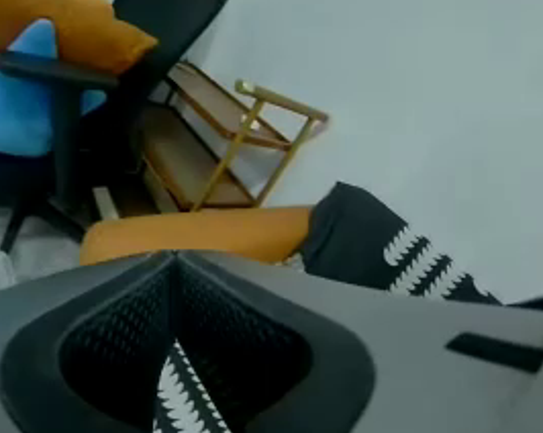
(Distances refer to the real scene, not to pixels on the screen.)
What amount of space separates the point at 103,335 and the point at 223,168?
0.66m

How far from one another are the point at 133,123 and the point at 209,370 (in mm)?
720

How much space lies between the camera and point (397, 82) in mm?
772

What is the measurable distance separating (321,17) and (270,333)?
101.8cm

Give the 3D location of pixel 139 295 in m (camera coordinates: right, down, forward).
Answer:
(-0.037, 0.025, 0.091)

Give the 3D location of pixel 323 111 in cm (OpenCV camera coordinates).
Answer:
(16.5, -30.1, 91.7)

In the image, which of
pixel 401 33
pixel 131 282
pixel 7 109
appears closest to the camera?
pixel 131 282

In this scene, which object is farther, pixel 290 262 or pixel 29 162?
pixel 290 262

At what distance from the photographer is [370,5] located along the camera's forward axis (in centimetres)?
76.6

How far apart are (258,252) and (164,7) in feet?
2.18

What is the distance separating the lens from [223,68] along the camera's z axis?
113.3 cm

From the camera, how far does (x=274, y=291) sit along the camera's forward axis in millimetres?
93

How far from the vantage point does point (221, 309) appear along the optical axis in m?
0.10

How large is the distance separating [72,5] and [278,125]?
73.9 cm

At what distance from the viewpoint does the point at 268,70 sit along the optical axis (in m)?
1.02

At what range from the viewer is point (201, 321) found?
0.348 ft

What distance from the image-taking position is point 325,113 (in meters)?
0.91

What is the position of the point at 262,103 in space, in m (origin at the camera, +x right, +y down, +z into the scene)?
(-0.012, -0.238, 0.644)

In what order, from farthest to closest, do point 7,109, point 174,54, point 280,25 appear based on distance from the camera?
point 280,25, point 174,54, point 7,109

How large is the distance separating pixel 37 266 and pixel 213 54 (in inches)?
40.21

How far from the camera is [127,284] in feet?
0.29

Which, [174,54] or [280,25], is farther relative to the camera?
[280,25]

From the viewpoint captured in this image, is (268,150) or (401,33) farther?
(268,150)
